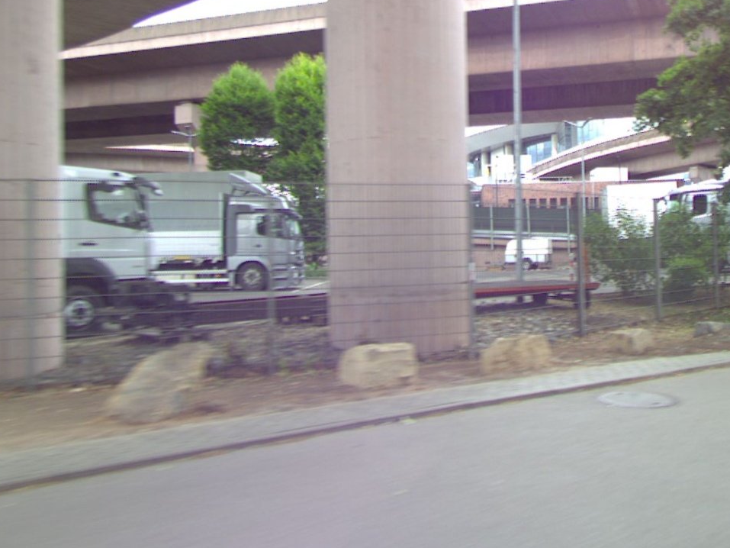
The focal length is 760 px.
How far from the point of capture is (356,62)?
9.87m

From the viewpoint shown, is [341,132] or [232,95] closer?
[341,132]

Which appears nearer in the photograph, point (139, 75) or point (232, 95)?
point (232, 95)

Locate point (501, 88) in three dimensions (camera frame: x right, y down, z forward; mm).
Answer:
(10656, -13847, 57214)

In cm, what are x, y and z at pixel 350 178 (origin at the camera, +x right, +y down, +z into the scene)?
(-17, -121, 1000)

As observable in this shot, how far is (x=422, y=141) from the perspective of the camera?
979 cm

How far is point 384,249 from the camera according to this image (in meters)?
9.67

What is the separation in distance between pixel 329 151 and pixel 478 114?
51354 mm

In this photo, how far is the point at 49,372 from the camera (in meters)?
8.81

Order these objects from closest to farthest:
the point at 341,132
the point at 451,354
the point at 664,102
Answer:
the point at 451,354 < the point at 341,132 < the point at 664,102

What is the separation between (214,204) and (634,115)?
17.9 meters

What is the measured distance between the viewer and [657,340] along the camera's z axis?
999cm

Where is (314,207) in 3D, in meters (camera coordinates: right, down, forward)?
(-0.57, -0.75, 8.91)

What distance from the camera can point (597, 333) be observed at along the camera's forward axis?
1098 cm

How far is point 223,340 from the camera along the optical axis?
35.1 feet

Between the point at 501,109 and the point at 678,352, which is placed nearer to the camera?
the point at 678,352

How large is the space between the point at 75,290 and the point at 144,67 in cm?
4682

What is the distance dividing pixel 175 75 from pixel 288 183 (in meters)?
48.7

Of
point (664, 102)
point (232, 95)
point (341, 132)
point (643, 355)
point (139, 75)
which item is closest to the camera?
point (643, 355)

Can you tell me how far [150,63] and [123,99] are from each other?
393cm

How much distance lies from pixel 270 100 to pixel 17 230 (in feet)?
109

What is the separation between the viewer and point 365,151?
9.87 m

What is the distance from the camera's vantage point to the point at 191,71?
176 feet
